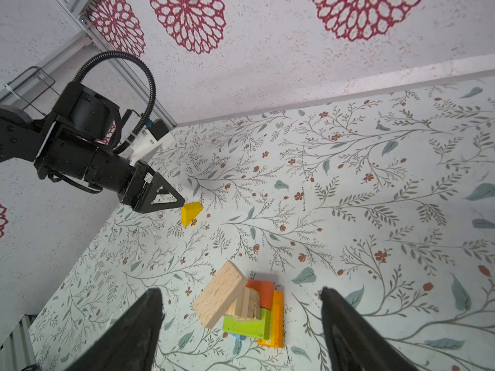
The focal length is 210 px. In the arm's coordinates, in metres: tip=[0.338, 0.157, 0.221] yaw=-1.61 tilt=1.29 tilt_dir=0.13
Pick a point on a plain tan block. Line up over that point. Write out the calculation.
Plain tan block: at (226, 287)
Where the gripper would land: (335, 358)
Error right in the picture ≈ -0.075 m
Error up in the picture ≈ 0.050 m
Picture right, in the arm's axes = (cos(yaw), sin(yaw)) = (cos(-1.61), sin(-1.61)) = (-0.039, -0.999)
Picture up, in the arm's axes = (-sin(yaw), cos(yaw)) = (0.999, -0.039)
Move = error right · picture right + error up · picture up = -0.075 · (-0.039, -0.999) + 0.050 · (0.999, -0.039) = (0.053, 0.073) m
Goal = tip + move = (0.338, 0.157) + (0.053, 0.073) = (0.391, 0.230) m
Length of the move = √(0.053² + 0.073²) = 0.090 m
Already lined up (within 0.02 m)? 0.090 ≥ 0.02, so no
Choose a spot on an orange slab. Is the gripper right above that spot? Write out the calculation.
Orange slab: at (263, 287)
Where the gripper would land: (335, 358)
Error right in the picture ≈ -0.064 m
Error up in the picture ≈ 0.070 m
Picture right, in the arm's axes = (cos(yaw), sin(yaw)) = (cos(-1.61), sin(-1.61)) = (-0.039, -0.999)
Picture up, in the arm's axes = (-sin(yaw), cos(yaw)) = (0.999, -0.039)
Move = error right · picture right + error up · picture up = -0.064 · (-0.039, -0.999) + 0.070 · (0.999, -0.039) = (0.072, 0.061) m
Goal = tip + move = (0.338, 0.157) + (0.072, 0.061) = (0.410, 0.218) m
Length of the move = √(0.072² + 0.061²) = 0.094 m
Lined up (within 0.02 m)? 0.094 ≥ 0.02, so no
